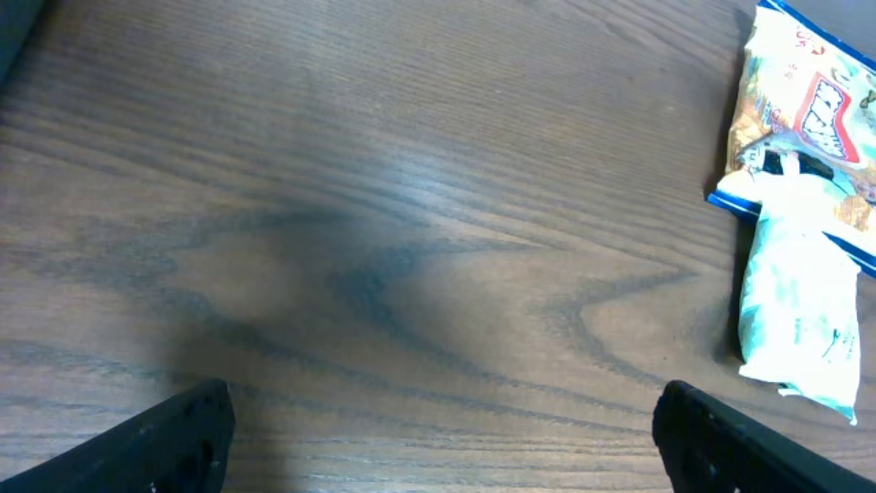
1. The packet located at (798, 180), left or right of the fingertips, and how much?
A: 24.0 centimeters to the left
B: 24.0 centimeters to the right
B
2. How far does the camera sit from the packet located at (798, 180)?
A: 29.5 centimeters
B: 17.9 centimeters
A
